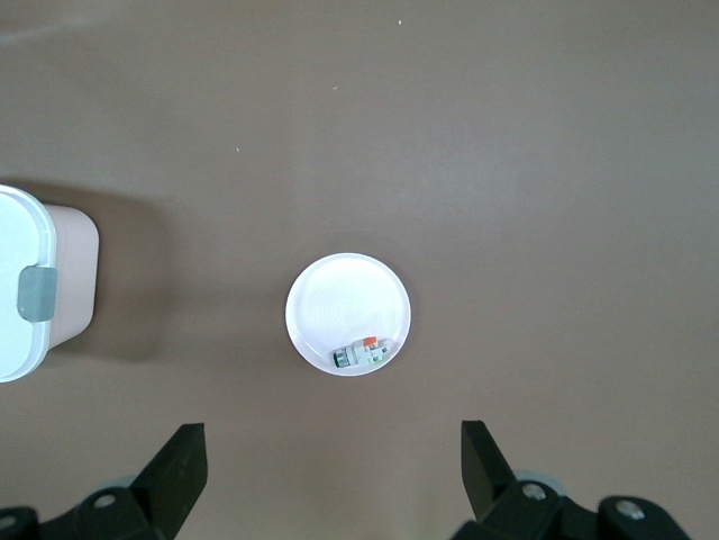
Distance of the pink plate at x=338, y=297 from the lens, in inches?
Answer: 25.8
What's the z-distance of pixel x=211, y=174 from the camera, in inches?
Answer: 25.3
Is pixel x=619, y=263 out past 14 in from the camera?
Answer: yes
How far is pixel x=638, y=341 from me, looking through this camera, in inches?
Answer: 25.8
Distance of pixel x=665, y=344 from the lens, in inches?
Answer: 25.8
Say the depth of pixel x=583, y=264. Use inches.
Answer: 25.4
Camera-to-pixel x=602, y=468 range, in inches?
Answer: 26.7
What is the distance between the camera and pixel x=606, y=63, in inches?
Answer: 24.2
